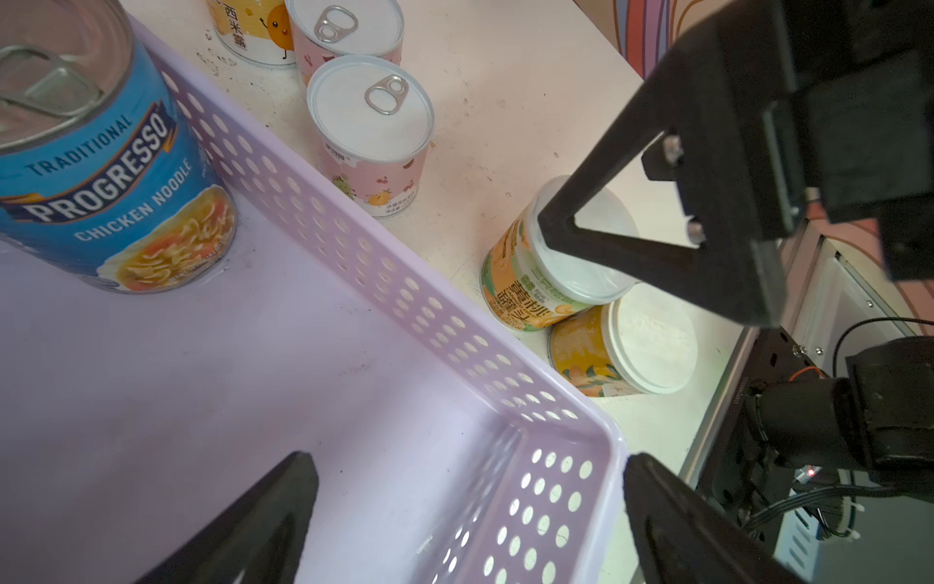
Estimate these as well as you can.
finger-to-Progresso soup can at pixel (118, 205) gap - 159 mm
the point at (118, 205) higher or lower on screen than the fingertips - higher
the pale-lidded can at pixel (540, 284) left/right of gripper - right
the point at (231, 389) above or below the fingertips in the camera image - above
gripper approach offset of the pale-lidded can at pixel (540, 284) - 105 mm
